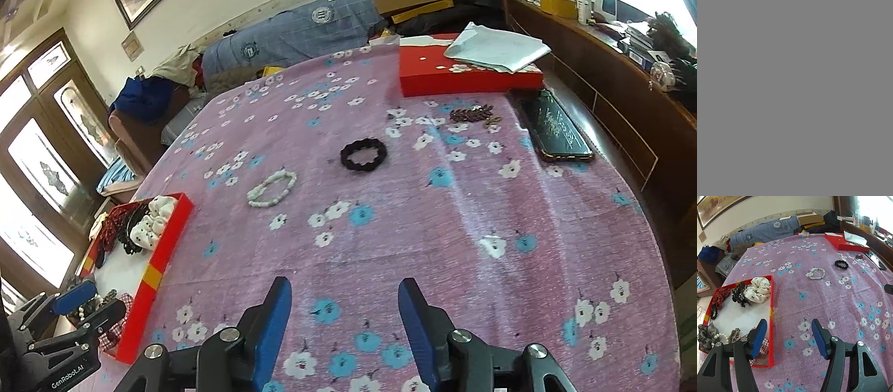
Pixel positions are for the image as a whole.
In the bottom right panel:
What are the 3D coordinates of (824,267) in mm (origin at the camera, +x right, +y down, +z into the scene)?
(109, -99, 327)

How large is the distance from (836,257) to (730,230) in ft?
7.482

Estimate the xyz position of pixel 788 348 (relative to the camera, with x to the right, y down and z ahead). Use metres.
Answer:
(-0.012, 0.117, 0.174)

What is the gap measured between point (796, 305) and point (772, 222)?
1.689 metres

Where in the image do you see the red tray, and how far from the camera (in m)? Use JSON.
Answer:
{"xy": [772, 301], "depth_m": 0.236}

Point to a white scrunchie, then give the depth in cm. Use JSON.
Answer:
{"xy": [759, 289], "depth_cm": 25.2}

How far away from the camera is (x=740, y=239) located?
4.404ft

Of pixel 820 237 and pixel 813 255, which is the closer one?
pixel 813 255

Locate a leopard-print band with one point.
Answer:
(734, 332)

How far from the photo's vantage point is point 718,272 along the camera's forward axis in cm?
122.1

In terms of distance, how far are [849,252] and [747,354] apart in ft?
1.755

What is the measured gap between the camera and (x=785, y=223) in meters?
1.216

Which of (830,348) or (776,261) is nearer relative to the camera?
(830,348)

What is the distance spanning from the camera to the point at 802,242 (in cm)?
51.2

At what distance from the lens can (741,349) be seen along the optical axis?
0.058 m

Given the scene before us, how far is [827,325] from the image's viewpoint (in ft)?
0.645

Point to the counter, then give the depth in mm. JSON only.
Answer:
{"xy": [820, 301], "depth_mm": 238}

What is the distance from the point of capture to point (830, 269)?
315mm

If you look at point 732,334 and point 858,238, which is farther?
point 858,238

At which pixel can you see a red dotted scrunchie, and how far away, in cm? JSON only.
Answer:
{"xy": [720, 296], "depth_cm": 24.6}

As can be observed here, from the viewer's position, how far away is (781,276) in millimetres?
325

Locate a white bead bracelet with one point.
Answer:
(816, 273)

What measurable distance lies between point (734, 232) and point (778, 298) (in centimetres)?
219.1
